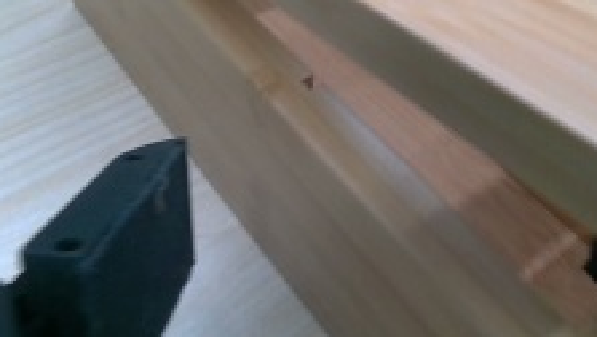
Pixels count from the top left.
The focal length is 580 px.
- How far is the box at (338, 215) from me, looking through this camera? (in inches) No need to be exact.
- 5 in.
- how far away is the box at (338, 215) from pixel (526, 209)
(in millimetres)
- 92 mm.
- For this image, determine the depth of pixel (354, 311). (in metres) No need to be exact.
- 0.14 m.
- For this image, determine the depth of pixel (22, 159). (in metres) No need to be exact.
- 0.20 m.
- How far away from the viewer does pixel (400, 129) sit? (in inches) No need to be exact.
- 8 in.
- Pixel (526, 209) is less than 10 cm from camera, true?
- No.
